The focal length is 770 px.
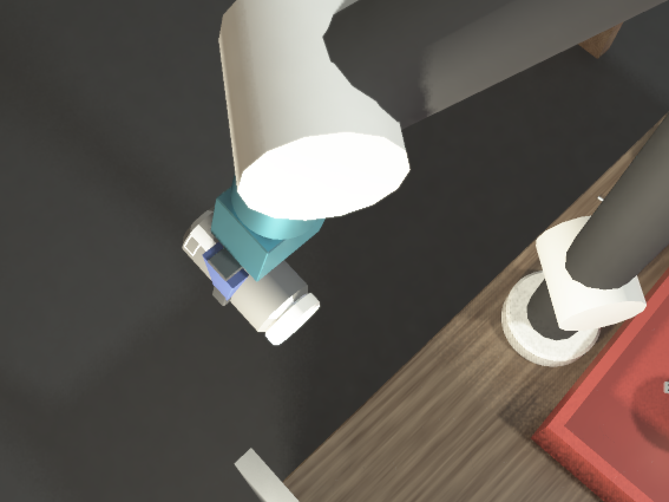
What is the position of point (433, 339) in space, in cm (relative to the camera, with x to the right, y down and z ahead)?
(12.7, 11.4, 98.3)

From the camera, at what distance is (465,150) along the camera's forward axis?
218.6 centimetres

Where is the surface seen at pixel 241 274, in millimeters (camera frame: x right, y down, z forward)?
(-71, 18, 584)

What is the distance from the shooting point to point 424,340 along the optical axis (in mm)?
1960

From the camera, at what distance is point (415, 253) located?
205.6 centimetres

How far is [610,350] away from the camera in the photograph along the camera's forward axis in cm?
90.4

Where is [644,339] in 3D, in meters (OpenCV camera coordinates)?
(0.398, 0.114, 0.985)

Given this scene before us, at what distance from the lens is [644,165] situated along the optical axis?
617 mm

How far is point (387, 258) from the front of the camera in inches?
80.68

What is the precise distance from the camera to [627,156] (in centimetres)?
109.7

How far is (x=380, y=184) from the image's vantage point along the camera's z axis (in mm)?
419

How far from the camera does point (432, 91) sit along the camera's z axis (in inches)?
14.93
